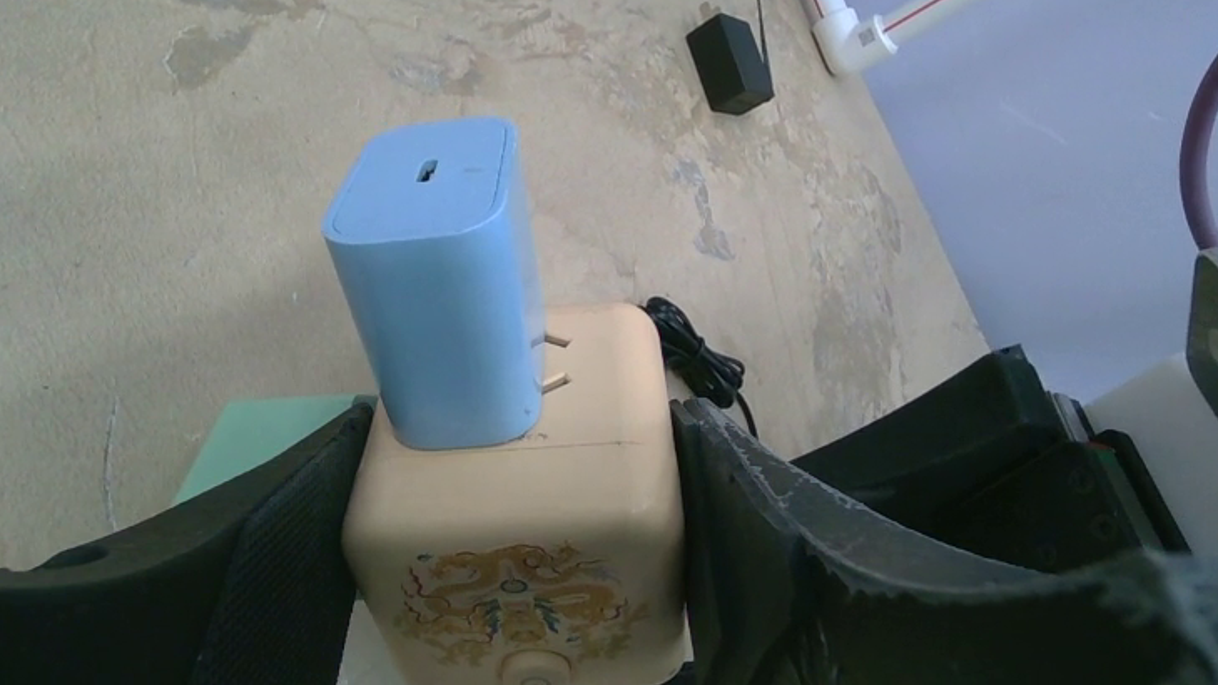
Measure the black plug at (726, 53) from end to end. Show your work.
Real span ≈ 5.5 cm
Endpoints: (713, 18), (748, 110)
Span in pixels = sqrt((748 - 713)^2 + (110 - 18)^2) = 98 px
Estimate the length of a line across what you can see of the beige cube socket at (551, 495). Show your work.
Real span ≈ 5.3 cm
Endpoints: (350, 499), (678, 494)
Span in pixels = sqrt((678 - 350)^2 + (499 - 494)^2) = 328 px
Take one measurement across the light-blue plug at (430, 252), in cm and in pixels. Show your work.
Real span ≈ 5.7 cm
Endpoints: (411, 125), (460, 446)
Span in pixels = sqrt((460 - 411)^2 + (446 - 125)^2) = 325 px
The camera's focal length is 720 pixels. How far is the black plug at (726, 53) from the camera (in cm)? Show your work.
Distance = focal length * real span / span in pixels = 720 * 5.5 / 98 = 40.4 cm
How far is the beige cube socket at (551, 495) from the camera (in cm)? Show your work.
Distance = focal length * real span / span in pixels = 720 * 5.3 / 328 = 11.6 cm
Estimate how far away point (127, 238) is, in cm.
17.7
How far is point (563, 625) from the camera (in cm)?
12.0
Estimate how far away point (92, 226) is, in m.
0.172
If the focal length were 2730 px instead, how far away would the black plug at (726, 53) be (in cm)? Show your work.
Distance = focal length * real span / span in pixels = 2730 * 5.5 / 98 = 153.2 cm
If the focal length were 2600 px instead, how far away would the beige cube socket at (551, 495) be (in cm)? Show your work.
Distance = focal length * real span / span in pixels = 2600 * 5.3 / 328 = 42.0 cm
